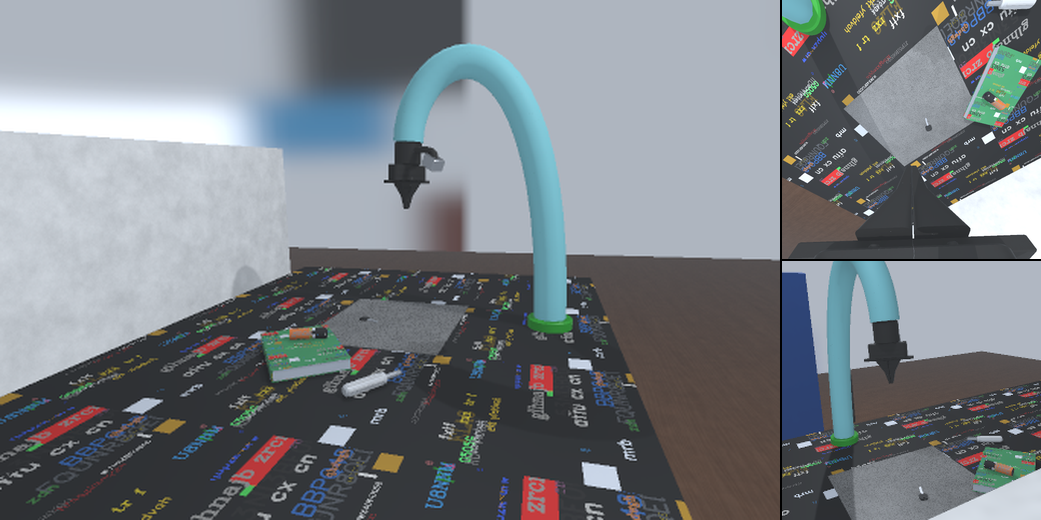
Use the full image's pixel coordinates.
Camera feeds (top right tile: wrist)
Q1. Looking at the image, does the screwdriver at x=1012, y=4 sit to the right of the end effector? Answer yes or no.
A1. yes

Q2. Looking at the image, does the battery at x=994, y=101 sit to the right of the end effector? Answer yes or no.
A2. yes

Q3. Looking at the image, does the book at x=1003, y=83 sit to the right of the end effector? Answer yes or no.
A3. yes

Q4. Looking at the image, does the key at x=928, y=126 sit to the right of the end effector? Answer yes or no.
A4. yes

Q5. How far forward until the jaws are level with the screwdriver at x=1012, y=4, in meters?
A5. ~0.244 m

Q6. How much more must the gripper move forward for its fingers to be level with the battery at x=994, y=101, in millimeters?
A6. ~222 mm

